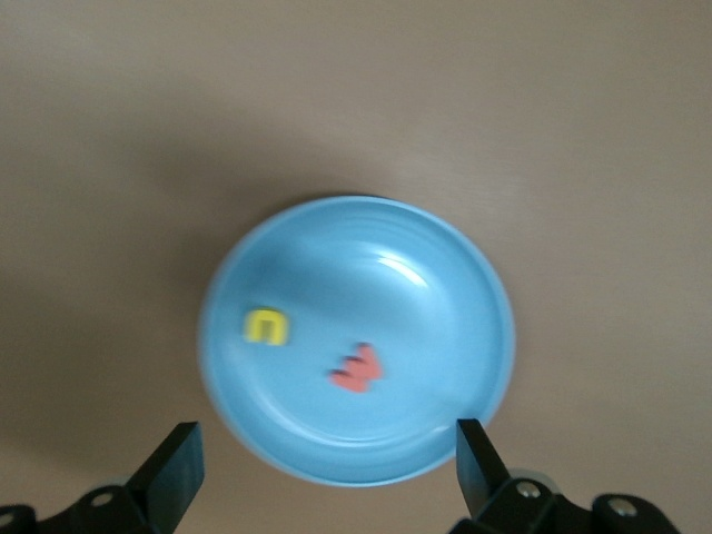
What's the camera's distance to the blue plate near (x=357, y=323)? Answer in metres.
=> 0.290
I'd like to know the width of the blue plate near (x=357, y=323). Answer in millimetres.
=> 198
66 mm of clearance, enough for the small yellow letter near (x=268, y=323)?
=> yes
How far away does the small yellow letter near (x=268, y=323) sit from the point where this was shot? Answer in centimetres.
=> 28.5
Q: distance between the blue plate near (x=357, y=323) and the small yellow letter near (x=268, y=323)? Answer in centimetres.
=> 5.9
